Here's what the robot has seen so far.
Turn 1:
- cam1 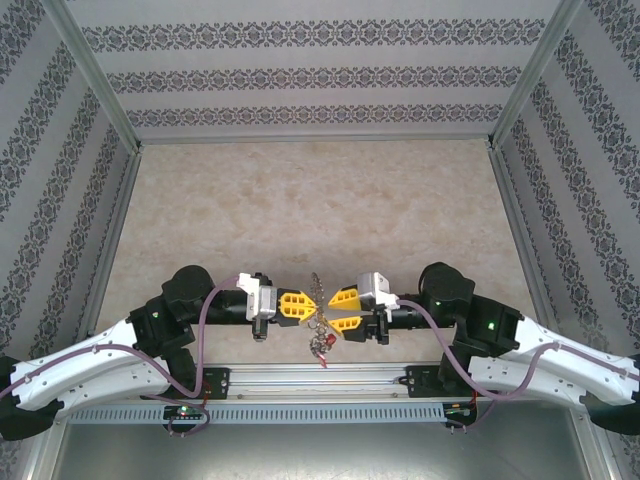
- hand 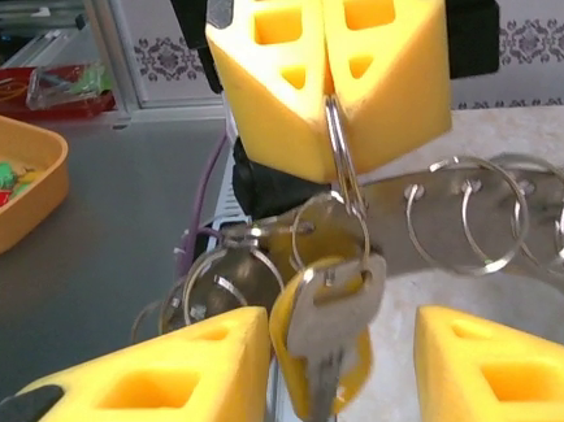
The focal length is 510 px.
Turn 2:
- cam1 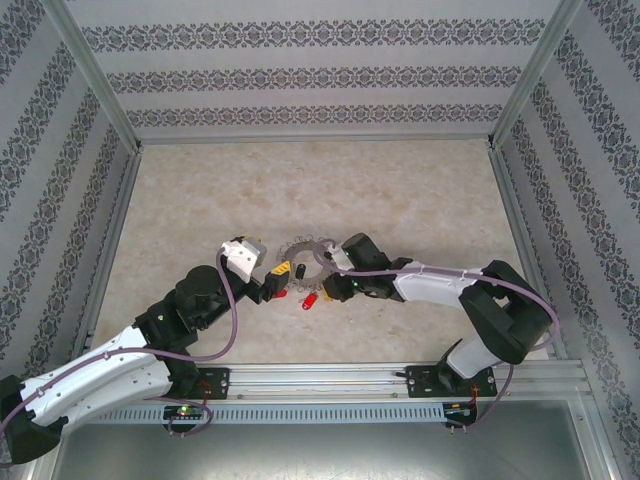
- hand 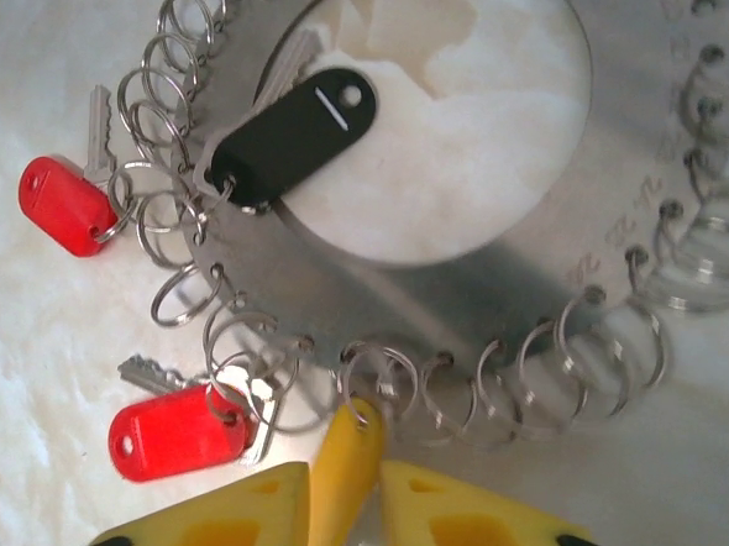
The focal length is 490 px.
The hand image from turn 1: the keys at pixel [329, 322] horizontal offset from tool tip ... Left 0.1 inches.
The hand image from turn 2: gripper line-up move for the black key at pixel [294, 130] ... Left 0.5 inches and up 2.3 inches.
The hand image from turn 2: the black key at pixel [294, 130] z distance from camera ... 5.1 inches.
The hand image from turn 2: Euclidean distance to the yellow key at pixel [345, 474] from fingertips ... 0.6 inches.
